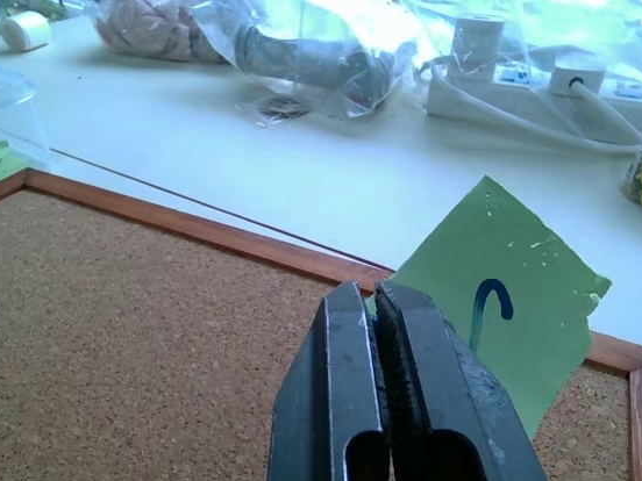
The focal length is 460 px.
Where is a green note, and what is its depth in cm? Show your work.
Pixel: (493, 252)
Edges: (431, 235), (578, 366)
Apparent span = √((578 - 431)² + (366 - 235)²) = 197 px
Physical span ≈ 5.2 cm
Depth = focal length · physical span / apparent span = 460 · 5.2 / 197 = 12.1 cm
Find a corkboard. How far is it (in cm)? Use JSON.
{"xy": [121, 351], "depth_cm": 19.4}
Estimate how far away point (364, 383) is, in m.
0.07
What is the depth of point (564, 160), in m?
0.34
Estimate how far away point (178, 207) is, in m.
0.29
